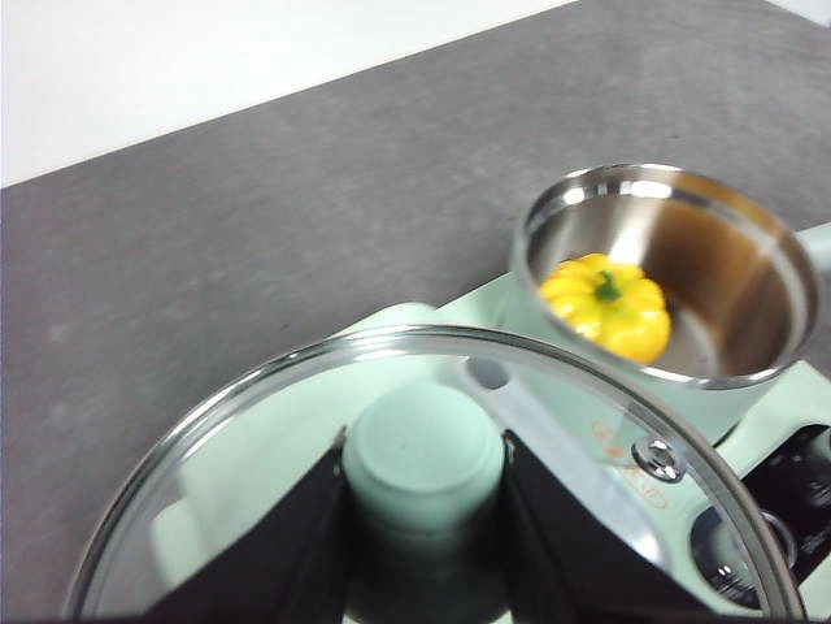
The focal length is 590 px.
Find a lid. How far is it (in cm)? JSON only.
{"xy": [451, 434], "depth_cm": 10.8}
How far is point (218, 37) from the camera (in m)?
0.565
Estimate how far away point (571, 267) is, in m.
0.361
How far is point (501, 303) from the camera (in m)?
0.408
